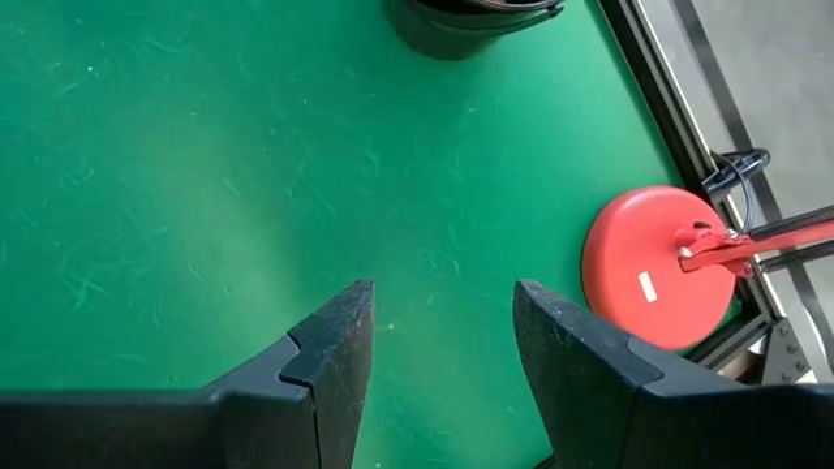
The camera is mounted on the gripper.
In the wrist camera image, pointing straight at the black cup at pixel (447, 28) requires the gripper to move up.
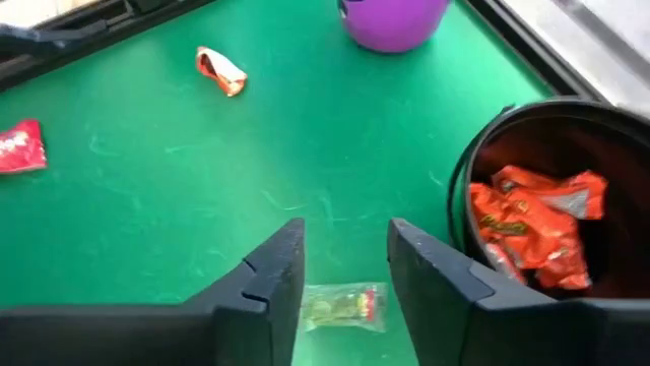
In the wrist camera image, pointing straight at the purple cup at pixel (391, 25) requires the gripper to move up.
